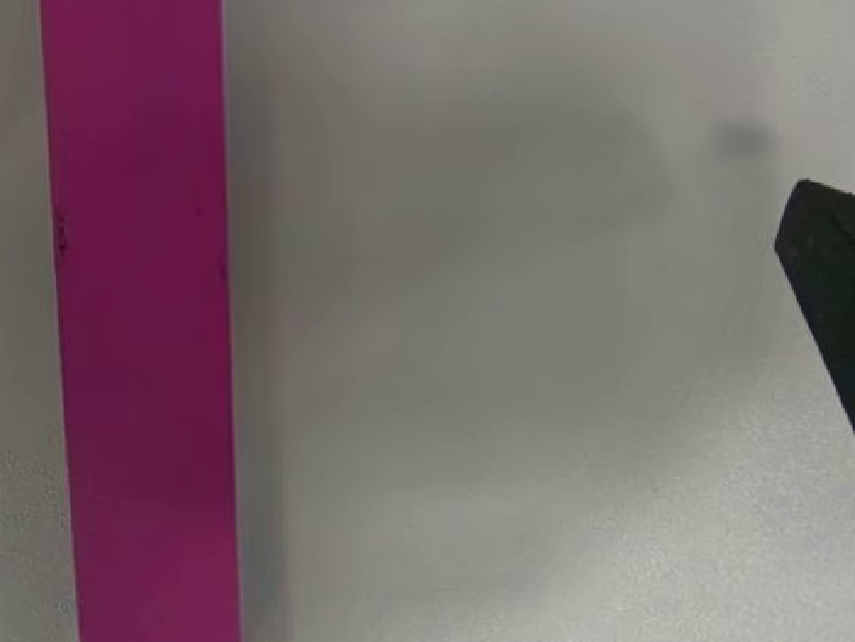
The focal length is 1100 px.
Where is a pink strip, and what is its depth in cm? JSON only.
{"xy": [138, 221], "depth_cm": 11.9}
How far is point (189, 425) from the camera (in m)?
0.124
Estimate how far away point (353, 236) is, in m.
0.137
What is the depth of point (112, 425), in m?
0.124
